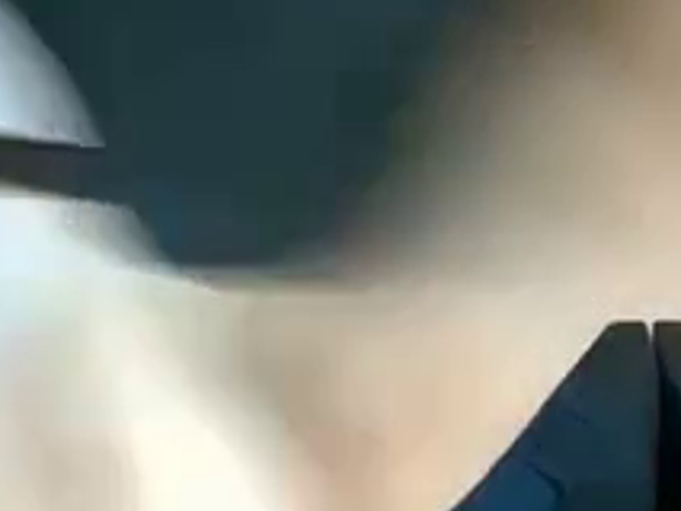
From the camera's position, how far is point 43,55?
6.61 inches

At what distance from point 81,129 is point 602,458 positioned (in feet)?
0.367

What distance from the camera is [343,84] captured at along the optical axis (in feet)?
0.454

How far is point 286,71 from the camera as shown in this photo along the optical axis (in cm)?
14.1

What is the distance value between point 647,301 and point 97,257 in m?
0.121

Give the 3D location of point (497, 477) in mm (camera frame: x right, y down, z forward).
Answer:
(11, 15, 71)

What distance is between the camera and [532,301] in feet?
0.409

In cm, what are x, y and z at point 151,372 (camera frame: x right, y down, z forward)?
(-3.1, 2.0, 19.0)

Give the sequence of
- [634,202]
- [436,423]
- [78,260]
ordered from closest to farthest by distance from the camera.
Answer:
[634,202] → [436,423] → [78,260]

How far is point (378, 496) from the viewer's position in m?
0.146

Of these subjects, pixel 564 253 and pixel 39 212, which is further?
pixel 39 212

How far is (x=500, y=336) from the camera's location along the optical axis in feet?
0.422

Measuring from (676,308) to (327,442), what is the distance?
62 millimetres

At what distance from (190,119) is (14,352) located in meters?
0.100

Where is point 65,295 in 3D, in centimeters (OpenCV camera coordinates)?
(-5.1, 0.7, 21.5)

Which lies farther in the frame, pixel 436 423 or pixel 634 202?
pixel 436 423

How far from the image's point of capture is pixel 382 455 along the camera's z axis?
145mm

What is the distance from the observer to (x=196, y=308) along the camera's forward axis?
18.0cm

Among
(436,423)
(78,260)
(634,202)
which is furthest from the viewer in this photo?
(78,260)

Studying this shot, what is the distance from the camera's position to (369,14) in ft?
0.441

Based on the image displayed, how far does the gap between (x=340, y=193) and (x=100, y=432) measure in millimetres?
84

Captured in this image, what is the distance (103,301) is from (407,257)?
8.1 centimetres
